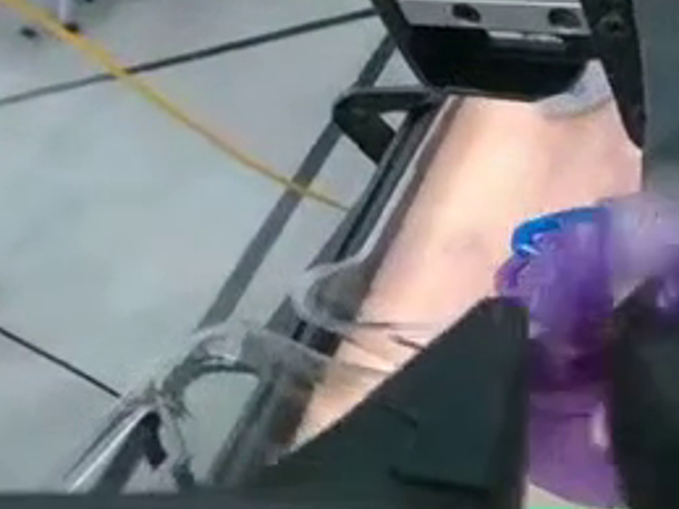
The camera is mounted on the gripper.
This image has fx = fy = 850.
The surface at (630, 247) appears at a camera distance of 9 centimeters.
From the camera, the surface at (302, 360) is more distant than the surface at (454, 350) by 41 centimeters.
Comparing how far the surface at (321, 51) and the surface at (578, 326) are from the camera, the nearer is the surface at (578, 326).
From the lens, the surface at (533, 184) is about 50 centimeters away.
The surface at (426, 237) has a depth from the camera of 52 centimeters.
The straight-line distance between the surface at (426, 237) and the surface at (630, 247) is 42 centimeters.
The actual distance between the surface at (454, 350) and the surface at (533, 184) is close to 43 centimeters.
